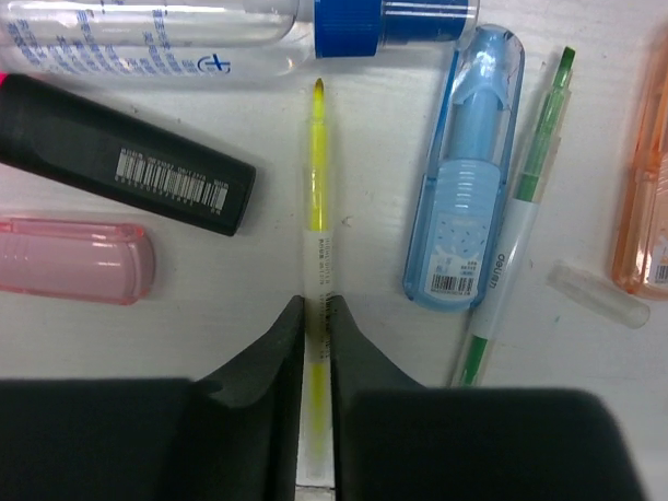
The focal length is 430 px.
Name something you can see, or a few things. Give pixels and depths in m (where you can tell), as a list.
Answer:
- glue pen (145,24): 0.103 m
- loose clear cap (597,295)
- black highlighter (133,162): 0.125 m
- orange case (654,177): 0.127 m
- green pen (516,228): 0.135 m
- light blue case (467,166): 0.125 m

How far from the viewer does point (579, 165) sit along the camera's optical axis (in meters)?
0.136

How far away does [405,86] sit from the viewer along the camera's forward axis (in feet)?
0.427

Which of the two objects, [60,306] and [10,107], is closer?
[10,107]

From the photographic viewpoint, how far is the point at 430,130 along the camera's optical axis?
0.439 feet

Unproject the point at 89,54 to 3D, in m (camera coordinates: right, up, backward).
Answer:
(-0.062, 0.049, -0.107)

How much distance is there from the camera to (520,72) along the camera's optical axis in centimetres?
12.5

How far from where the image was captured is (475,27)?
113 millimetres

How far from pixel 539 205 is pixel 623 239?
32mm

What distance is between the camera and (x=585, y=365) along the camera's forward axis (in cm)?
15.7

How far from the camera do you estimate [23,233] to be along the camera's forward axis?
0.134 meters

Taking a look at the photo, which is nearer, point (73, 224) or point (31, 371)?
point (73, 224)

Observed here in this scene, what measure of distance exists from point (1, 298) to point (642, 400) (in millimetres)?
242

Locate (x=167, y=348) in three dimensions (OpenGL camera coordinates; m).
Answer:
(-0.062, -0.036, -0.157)

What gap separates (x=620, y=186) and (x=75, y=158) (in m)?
0.169

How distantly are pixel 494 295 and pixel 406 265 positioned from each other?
0.031 metres

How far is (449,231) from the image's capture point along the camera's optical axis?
130 millimetres
